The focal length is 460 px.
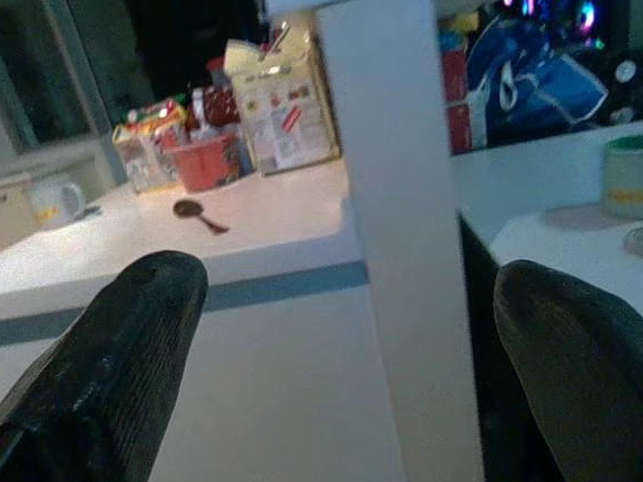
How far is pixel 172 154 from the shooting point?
76.3 centimetres

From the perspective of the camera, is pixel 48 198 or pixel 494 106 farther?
pixel 494 106

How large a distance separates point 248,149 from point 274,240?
1.327 ft

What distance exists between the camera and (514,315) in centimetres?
9.4

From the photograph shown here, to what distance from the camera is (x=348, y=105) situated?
39.5cm

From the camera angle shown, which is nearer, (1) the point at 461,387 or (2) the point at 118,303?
(2) the point at 118,303

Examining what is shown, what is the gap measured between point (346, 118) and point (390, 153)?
5.0cm

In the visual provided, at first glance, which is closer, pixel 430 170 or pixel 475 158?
pixel 430 170

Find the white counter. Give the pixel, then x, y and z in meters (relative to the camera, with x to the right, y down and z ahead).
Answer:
(231, 253), at (-0.089, 0.013, 0.456)

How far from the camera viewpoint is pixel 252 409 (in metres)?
0.550

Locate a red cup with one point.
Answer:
(203, 162)

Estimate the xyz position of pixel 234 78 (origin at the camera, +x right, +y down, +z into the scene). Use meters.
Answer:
(-0.137, -0.258, 0.721)

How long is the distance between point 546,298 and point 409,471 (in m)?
0.563

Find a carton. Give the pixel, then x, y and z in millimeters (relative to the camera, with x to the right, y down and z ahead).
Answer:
[283,107], at (-60, -213, 728)

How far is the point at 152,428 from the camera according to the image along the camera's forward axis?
0.074 meters

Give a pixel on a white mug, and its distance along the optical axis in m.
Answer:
[59, 199], 0.760 m

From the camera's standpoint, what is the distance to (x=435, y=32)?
37.1 cm

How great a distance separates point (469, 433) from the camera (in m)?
0.533

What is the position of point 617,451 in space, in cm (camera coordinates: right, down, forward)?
(4.1, 2.9, 6.5)

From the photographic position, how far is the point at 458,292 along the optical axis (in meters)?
0.459

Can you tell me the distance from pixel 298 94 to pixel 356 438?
0.502 m
